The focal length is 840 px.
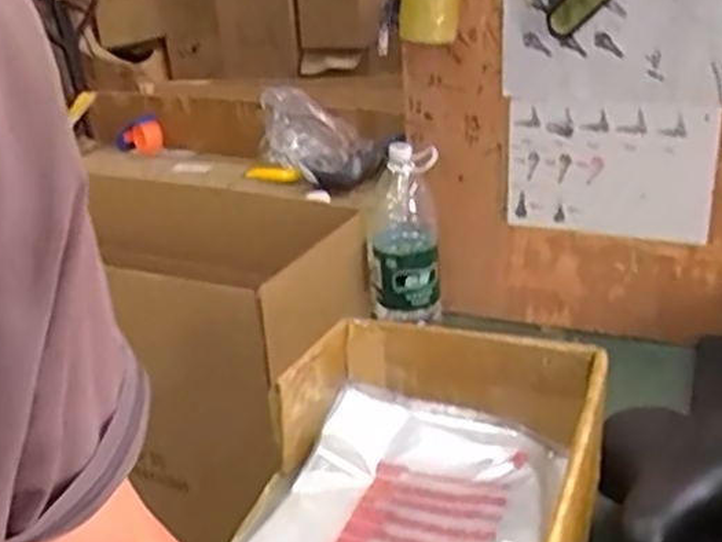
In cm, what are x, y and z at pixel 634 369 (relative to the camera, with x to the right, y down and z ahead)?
(39.4, 14.1, 122.1)

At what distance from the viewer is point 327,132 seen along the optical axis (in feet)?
5.780

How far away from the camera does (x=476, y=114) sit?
123.3 cm

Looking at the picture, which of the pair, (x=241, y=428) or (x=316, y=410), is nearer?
(x=316, y=410)

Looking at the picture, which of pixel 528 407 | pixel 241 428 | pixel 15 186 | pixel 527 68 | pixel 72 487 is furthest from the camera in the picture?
pixel 527 68

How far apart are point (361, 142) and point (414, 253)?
62.4 centimetres

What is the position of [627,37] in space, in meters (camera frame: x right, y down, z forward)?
(0.353, -0.308, 1.106)

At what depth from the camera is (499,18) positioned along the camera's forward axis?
1.179 meters

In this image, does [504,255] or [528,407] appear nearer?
[528,407]

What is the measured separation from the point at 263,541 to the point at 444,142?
656mm

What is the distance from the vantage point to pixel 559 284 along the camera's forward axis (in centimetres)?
129.9

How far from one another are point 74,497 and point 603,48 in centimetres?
98.2

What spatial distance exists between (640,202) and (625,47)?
21.9 centimetres

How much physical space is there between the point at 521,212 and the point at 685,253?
0.242m

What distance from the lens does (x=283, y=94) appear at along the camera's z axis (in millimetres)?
1723

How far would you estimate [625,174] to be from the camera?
117.7cm

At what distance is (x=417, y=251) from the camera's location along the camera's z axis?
1.239m

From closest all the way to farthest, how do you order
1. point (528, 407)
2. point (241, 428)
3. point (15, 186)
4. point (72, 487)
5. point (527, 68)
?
1. point (15, 186)
2. point (72, 487)
3. point (528, 407)
4. point (241, 428)
5. point (527, 68)

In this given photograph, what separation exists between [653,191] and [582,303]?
215 millimetres

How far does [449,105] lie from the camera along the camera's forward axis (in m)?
1.246

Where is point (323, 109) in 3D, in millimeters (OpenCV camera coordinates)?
(-78, -340, 1753)

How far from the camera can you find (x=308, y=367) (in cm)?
91.1

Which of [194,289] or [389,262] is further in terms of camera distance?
[389,262]
